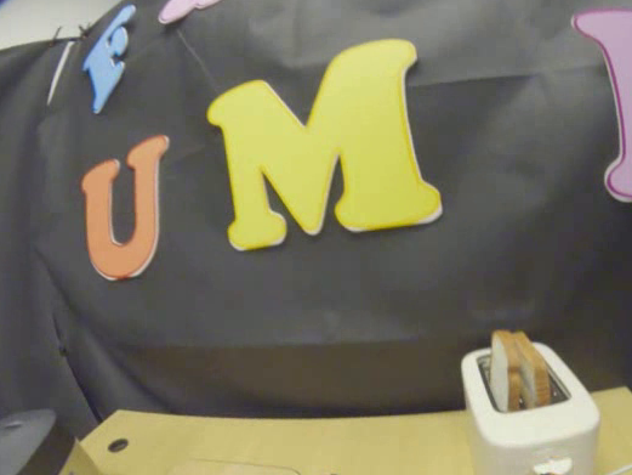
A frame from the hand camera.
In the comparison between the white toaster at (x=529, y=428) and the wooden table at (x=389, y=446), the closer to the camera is the white toaster.
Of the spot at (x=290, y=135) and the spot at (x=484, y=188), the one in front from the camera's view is the spot at (x=484, y=188).
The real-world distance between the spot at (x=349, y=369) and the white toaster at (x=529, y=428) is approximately 35.8 centimetres.
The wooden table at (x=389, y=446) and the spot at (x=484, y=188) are 43.5 centimetres apart.
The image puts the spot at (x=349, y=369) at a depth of 59.6 centimetres.
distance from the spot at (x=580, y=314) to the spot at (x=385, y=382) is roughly 32.1 centimetres
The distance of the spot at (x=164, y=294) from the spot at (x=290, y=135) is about 42.0 centimetres.
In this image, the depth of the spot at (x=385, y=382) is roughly 57.9 centimetres.
